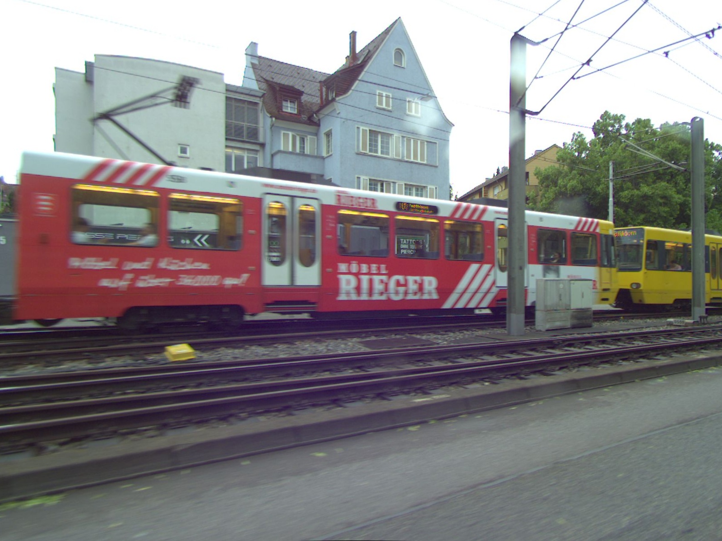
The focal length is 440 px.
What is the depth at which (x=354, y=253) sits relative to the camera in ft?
36.7

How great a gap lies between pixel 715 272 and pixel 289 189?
22153mm

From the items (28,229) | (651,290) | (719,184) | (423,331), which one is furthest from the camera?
(719,184)

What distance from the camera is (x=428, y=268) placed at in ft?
40.5

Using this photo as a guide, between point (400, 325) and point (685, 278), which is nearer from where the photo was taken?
point (400, 325)

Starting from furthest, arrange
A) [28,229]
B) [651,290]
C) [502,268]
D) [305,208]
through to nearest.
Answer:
[651,290], [502,268], [305,208], [28,229]

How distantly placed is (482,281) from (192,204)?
8.45 meters

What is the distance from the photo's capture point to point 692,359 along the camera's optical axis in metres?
7.61

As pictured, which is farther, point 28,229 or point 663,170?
point 663,170

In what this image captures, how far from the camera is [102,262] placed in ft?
27.7

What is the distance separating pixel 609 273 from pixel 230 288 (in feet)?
45.6

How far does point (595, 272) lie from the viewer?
52.7 ft

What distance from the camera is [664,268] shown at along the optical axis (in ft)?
60.3

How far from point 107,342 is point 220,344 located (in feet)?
6.26

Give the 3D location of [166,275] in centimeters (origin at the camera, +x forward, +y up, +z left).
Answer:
(900, -9, 396)

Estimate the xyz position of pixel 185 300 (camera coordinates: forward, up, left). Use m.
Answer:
(9.22, -0.61, 3.66)

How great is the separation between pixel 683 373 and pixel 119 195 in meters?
10.3

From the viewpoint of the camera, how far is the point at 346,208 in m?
11.1

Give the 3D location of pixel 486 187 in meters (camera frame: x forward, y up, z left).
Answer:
(59.58, 10.70, -16.73)

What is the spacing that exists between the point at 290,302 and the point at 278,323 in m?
2.23

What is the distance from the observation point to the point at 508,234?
1144 centimetres

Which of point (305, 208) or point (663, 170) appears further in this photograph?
point (663, 170)

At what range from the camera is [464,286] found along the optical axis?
12972mm
